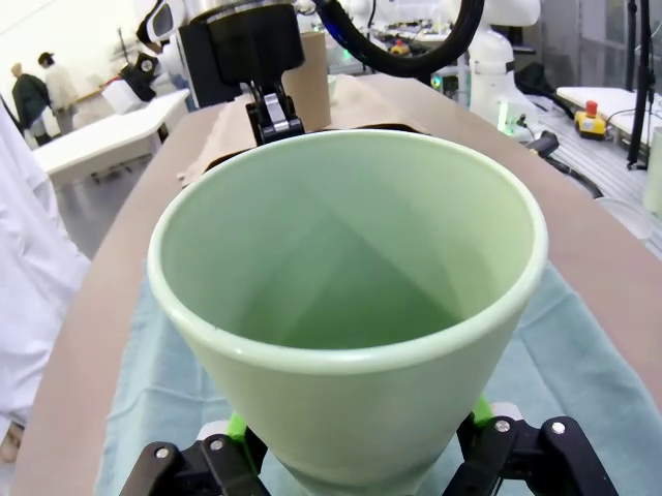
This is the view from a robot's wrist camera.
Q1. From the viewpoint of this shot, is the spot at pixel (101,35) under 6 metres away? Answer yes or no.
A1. yes

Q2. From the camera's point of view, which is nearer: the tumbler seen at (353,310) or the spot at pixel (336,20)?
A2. the tumbler seen at (353,310)

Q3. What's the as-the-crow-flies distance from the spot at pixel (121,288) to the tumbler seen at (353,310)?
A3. 0.308 metres

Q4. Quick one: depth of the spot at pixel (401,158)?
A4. 0.105 metres

